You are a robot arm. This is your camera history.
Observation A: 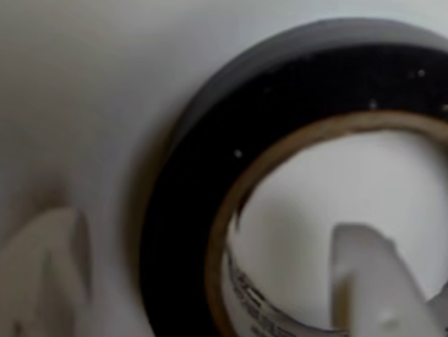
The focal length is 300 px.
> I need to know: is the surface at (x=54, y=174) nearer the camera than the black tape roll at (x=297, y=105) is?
no
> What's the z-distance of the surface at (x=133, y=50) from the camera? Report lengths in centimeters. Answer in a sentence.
The surface at (x=133, y=50) appears at a camera distance of 10.5 cm.
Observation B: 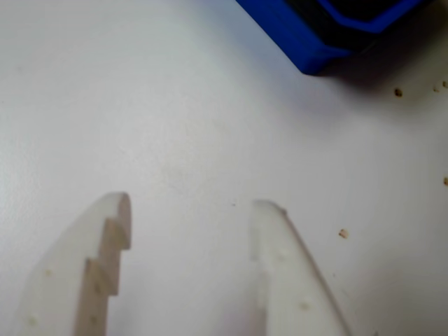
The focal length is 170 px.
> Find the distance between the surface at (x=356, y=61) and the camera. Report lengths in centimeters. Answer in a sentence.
The surface at (x=356, y=61) appears at a camera distance of 26.8 cm.
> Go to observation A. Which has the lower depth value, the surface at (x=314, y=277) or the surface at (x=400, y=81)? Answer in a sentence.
Between the surface at (x=400, y=81) and the surface at (x=314, y=277), the nearer to the camera turns out to be the surface at (x=400, y=81).
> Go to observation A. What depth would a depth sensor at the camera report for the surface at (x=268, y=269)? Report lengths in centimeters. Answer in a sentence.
The range from the camera to the surface at (x=268, y=269) is 11.7 cm.
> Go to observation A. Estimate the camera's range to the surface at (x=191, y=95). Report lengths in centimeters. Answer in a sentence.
Measured from the camera, the surface at (x=191, y=95) is 10.5 cm away.
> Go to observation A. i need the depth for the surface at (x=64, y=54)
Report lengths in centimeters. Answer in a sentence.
The distance from the camera to the surface at (x=64, y=54) is 10.9 cm.
